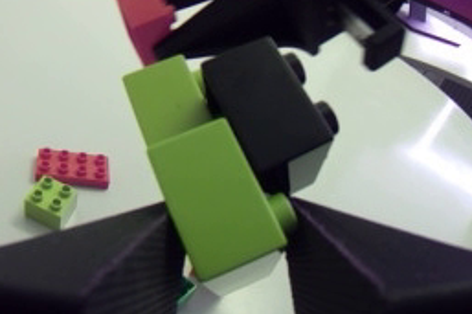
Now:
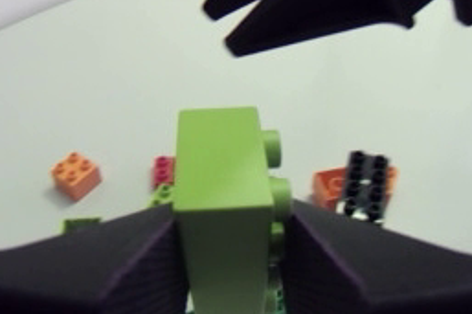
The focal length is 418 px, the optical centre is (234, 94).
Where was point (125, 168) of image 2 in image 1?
[8, 152]
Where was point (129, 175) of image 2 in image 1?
[11, 160]
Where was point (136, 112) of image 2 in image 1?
[26, 100]
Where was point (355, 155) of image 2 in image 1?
hidden
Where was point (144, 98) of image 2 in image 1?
[35, 86]
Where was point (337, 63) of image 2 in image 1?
hidden
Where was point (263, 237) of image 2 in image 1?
moved
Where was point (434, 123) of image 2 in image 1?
hidden
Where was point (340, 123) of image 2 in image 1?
hidden
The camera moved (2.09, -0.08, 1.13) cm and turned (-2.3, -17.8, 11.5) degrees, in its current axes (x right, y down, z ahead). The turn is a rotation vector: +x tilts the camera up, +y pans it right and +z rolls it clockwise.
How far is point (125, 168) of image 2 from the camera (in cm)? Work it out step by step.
Same point in image 1: (8, 152)
Lens distortion: too large to triangulate
Depth by eye: about 36.0 cm
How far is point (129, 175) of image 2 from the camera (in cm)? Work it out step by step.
Same point in image 1: (11, 160)
Lens distortion: too large to triangulate
Depth by eye: about 35.3 cm
